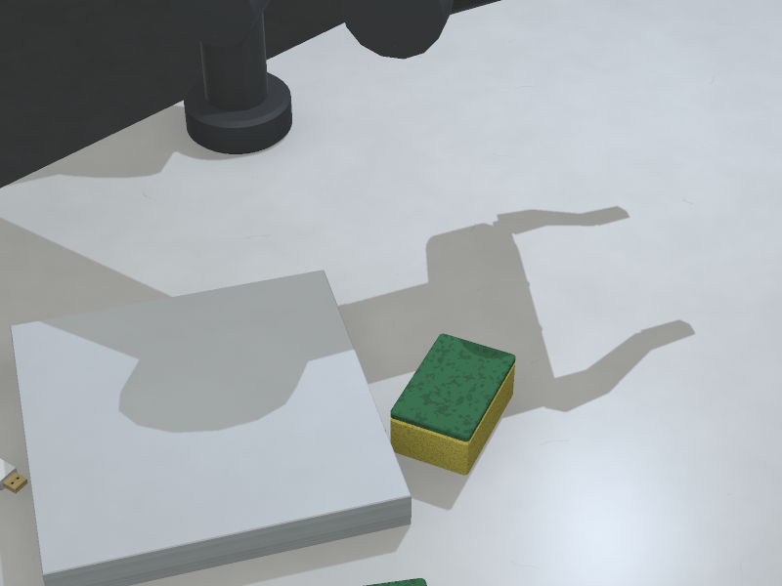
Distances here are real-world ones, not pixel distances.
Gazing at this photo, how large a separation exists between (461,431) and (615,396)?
0.473 feet

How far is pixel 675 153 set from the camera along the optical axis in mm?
1333

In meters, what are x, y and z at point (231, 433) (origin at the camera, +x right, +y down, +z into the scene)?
(-0.110, 0.097, 1.031)

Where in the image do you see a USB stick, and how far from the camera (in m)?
(11, 478), 1.030 m

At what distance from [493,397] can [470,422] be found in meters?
0.032

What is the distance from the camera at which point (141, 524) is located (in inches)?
38.15

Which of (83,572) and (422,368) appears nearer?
(83,572)

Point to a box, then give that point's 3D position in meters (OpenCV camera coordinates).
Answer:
(200, 433), at (-0.131, 0.097, 1.032)

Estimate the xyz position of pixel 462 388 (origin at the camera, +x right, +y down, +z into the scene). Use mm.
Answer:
(50, 67, 1048)

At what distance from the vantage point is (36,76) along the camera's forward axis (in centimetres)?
320.0

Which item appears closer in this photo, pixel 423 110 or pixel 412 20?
pixel 412 20

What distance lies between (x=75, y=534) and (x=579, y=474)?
1.128ft

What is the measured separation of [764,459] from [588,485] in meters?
0.128

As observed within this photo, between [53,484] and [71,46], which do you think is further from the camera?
[71,46]

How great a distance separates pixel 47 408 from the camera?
3.446 feet

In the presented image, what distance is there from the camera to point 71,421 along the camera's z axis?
1.041 meters

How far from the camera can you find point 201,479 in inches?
39.34

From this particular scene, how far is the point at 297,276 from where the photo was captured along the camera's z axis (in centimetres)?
115.9

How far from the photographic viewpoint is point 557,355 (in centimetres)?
113.2
